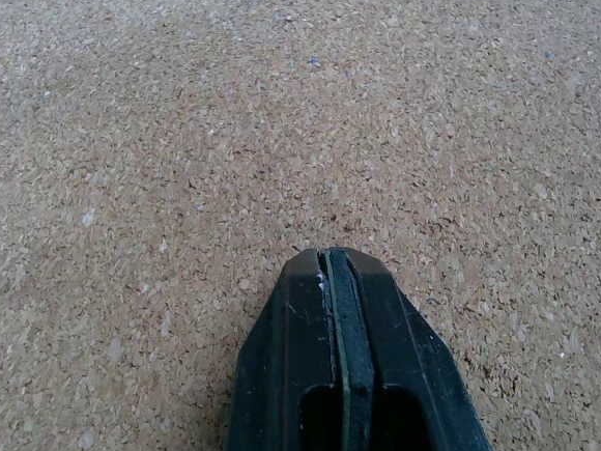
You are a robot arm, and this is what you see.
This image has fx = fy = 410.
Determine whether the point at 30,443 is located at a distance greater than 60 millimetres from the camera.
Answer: yes
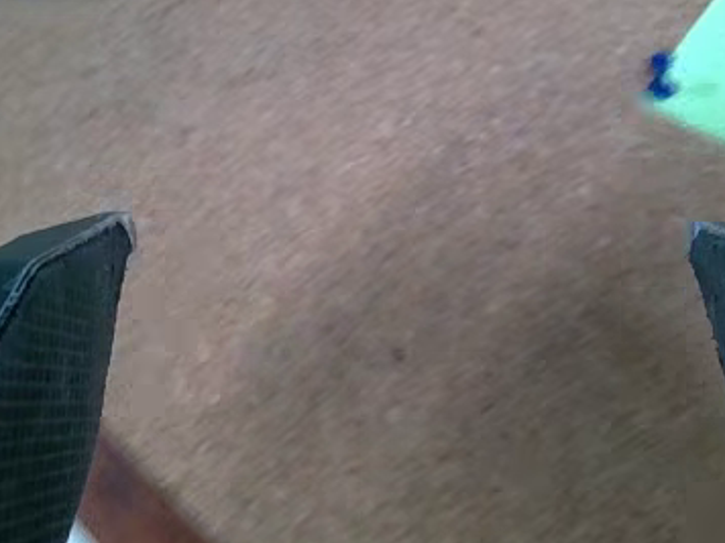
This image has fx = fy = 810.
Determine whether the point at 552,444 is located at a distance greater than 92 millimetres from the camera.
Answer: yes
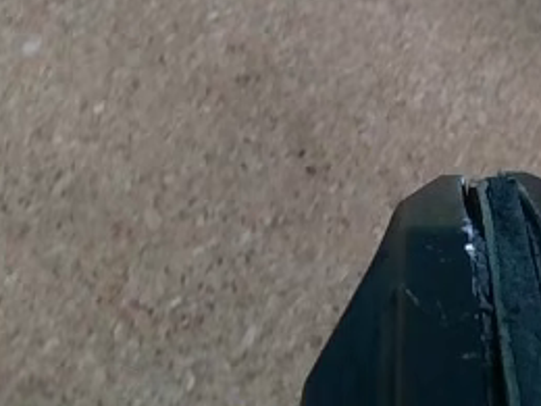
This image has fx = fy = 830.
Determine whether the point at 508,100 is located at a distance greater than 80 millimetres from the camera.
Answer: yes
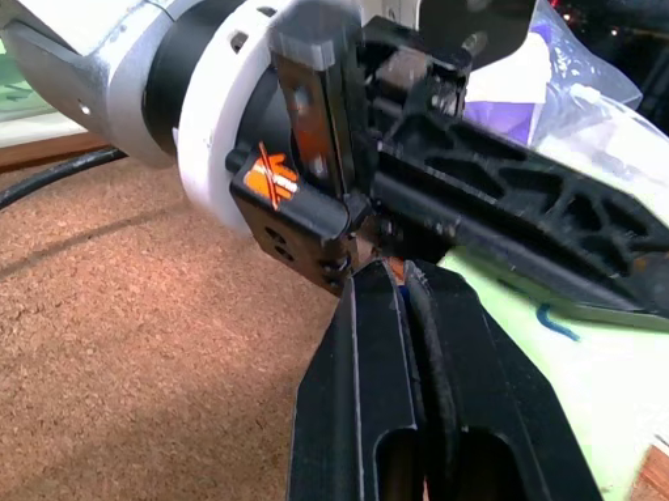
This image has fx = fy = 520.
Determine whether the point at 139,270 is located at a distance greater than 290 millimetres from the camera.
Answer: no
